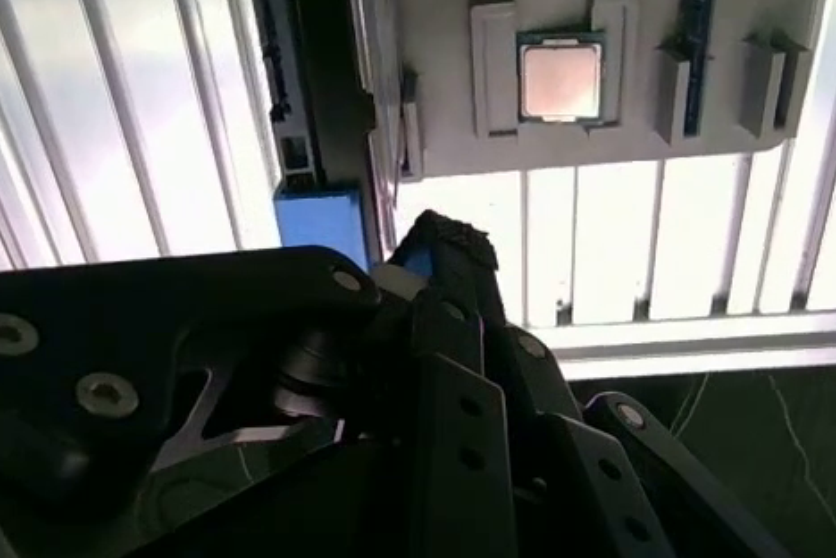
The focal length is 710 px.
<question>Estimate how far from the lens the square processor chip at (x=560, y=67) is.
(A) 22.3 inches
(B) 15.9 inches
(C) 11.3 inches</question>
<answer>C</answer>
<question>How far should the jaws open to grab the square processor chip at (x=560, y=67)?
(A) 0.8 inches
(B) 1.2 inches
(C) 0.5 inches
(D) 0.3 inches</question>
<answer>B</answer>
